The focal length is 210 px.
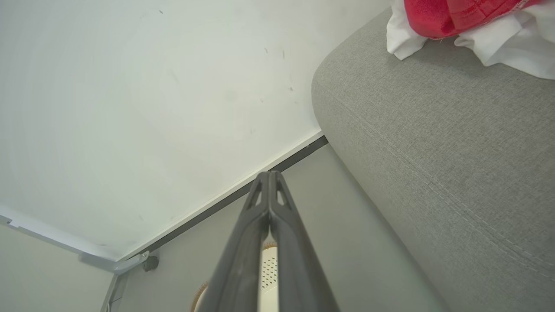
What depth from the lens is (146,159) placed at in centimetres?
69.3

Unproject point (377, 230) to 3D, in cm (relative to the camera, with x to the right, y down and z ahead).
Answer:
(23.7, 14.3, 51.2)

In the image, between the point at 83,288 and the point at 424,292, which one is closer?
the point at 424,292

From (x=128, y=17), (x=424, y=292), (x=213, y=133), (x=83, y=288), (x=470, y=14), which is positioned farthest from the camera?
(x=83, y=288)

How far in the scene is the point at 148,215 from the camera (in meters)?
0.854

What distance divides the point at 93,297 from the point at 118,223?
12.38 inches

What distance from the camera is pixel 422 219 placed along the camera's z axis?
220mm

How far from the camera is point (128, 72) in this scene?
531 mm

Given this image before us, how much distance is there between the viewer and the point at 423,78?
0.797ft

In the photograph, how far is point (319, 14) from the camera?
0.517 metres

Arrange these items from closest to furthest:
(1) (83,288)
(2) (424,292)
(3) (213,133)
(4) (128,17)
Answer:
(2) (424,292) → (4) (128,17) → (3) (213,133) → (1) (83,288)

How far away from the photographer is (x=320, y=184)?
68.7 centimetres

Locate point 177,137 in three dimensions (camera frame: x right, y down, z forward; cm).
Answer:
(-31.8, -10.5, 66.3)

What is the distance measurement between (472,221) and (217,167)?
0.702 metres

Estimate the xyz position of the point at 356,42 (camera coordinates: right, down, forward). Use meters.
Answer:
(0.140, -0.232, 0.381)

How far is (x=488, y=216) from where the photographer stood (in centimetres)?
16.1

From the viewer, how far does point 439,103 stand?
0.217m

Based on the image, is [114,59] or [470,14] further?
[114,59]

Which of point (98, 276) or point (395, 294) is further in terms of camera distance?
point (98, 276)

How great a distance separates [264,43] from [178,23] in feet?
0.670

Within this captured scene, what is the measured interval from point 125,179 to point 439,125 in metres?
0.871

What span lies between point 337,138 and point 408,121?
0.549 feet

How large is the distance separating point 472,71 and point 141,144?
0.772m
